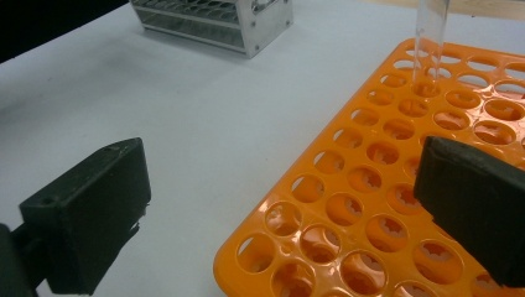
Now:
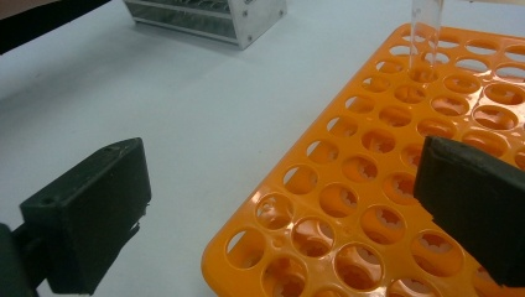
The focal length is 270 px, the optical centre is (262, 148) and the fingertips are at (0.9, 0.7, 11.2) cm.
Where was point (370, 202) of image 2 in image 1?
[374, 211]
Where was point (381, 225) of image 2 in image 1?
[385, 234]
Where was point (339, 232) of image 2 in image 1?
[345, 239]
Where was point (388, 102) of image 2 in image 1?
[392, 115]
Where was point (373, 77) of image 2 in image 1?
[377, 90]
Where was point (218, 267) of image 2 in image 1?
[229, 271]
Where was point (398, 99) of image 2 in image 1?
[401, 112]
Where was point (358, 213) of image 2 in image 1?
[363, 222]
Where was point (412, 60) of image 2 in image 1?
[416, 75]
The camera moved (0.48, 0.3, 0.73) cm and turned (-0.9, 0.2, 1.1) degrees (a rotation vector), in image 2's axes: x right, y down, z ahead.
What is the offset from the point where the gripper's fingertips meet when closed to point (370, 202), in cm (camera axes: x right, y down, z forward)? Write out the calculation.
Same point in image 1: (374, 211)
Lens distortion: small
Without the rotation = (374, 211) rotated by (0.9, -0.2, -1.1) degrees = (374, 204)
Parallax in x = 374 - 370 = 4 px, too small to triangulate
Depth ≈ 12.7 cm
Right of the camera = (x - centre x) * depth / focal length = (370 - 262) * 12.7 / 270 = 5.1 cm
Down from the camera = (y - centre y) * depth / focal length = (202 - 148) * 12.7 / 270 = 2.5 cm
From the fingertips = (right, down, depth) - fingertips = (5.1, 2.5, 12.7) - (0.9, 0.7, 11.2) = (4.2, 1.8, 1.5) cm
Would the fingertips close on that exact spot? no
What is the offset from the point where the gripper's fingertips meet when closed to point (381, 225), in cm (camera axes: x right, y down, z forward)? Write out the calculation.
Same point in image 1: (385, 234)
Lens distortion: small
Without the rotation = (385, 234) rotated by (0.9, -0.2, -1.1) degrees = (385, 227)
Parallax in x = 385 - 381 = 4 px, too small to triangulate
Depth ≈ 12.4 cm
Right of the camera = (x - centre x) * depth / focal length = (381 - 262) * 12.4 / 270 = 5.5 cm
Down from the camera = (y - centre y) * depth / focal length = (225 - 148) * 12.4 / 270 = 3.5 cm
From the fingertips = (right, down, depth) - fingertips = (5.5, 3.5, 12.4) - (0.9, 0.7, 11.2) = (4.6, 2.8, 1.2) cm
Would the fingertips close on that exact spot? no
